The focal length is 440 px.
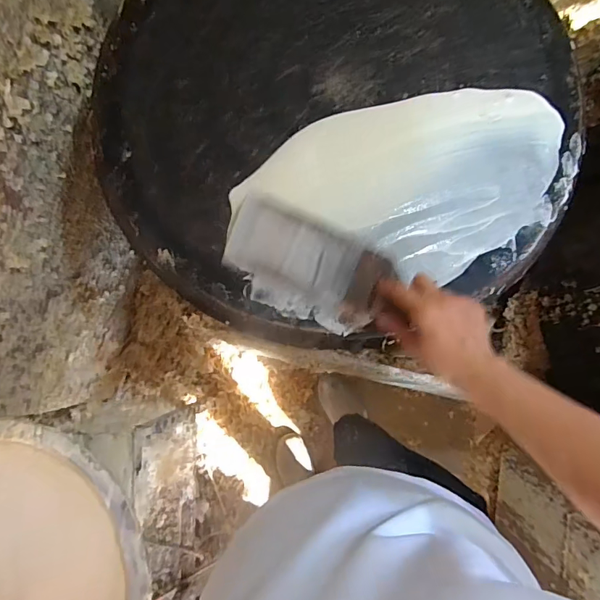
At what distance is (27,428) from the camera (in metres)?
0.589

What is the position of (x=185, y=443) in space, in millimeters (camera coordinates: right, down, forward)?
(-249, 313, 989)

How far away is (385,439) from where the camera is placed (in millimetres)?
1054

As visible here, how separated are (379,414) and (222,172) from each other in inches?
35.47

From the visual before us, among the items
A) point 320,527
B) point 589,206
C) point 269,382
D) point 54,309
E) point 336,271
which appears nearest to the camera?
point 320,527

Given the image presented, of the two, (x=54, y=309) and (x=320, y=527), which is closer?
(x=320, y=527)

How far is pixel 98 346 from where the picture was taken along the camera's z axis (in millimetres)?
1018

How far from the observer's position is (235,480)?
121.6 cm

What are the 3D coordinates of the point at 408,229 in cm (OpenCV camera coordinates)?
(13.0, -8.5, 52.4)

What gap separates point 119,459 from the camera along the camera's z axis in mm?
720

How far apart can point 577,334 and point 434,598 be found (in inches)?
29.29

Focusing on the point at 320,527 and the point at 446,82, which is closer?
the point at 320,527

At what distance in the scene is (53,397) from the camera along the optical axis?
0.876 metres

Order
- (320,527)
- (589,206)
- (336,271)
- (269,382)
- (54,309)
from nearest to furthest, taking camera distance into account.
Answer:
1. (320,527)
2. (336,271)
3. (589,206)
4. (54,309)
5. (269,382)

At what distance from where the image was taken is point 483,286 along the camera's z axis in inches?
20.69

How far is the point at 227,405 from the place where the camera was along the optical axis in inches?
47.41

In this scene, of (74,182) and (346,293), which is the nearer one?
(346,293)

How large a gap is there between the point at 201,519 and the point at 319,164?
1021 millimetres

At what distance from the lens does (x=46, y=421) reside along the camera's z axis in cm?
99.7

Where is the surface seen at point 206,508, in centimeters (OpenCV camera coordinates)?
(-24.5, 54.4, 119.3)

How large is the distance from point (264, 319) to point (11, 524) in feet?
1.447

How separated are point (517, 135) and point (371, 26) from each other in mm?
234

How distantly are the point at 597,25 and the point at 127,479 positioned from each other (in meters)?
1.084
